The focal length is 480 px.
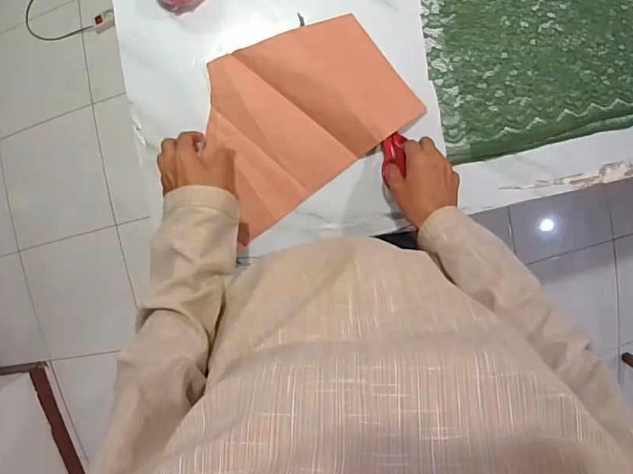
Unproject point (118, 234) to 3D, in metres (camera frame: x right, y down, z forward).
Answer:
(-0.607, -0.007, 1.373)

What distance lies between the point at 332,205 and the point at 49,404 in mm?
1382

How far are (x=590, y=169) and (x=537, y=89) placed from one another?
0.466 ft

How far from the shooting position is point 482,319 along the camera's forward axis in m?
0.348

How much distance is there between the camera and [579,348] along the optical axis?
1.245 ft

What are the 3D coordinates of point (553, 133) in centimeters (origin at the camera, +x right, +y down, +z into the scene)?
(34.2, -14.9, 61.1)

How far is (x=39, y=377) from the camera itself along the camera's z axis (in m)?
1.391

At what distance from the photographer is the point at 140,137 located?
593 mm

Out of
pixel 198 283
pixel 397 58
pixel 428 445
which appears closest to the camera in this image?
pixel 428 445

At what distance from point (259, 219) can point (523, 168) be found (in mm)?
368

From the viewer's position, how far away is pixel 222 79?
0.587 meters

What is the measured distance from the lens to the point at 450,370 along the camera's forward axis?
9.54 inches

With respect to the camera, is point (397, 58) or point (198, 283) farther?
point (397, 58)

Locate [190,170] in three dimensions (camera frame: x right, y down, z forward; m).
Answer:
(-0.139, -0.073, 0.508)

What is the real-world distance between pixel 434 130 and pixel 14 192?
1.392 metres

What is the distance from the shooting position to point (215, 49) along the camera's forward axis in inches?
22.93

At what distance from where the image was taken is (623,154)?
613mm

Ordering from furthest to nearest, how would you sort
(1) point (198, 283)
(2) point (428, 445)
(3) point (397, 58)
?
(3) point (397, 58)
(1) point (198, 283)
(2) point (428, 445)

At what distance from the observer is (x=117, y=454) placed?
264mm

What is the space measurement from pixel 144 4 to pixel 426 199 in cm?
46.4

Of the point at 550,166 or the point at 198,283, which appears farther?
the point at 550,166

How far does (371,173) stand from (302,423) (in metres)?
0.426
